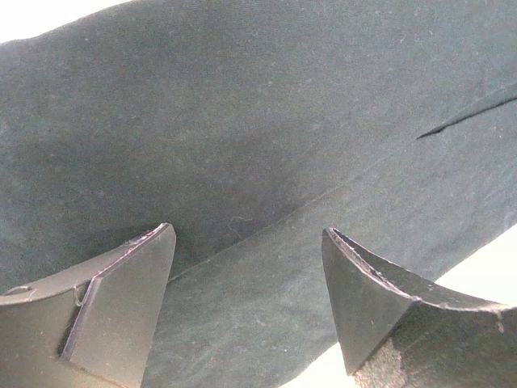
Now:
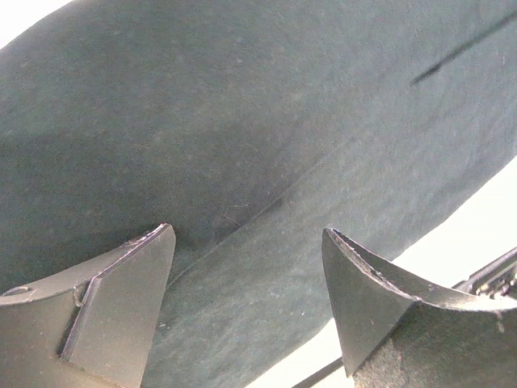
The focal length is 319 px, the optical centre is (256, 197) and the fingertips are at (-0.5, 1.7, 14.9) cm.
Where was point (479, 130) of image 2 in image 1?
[474, 197]
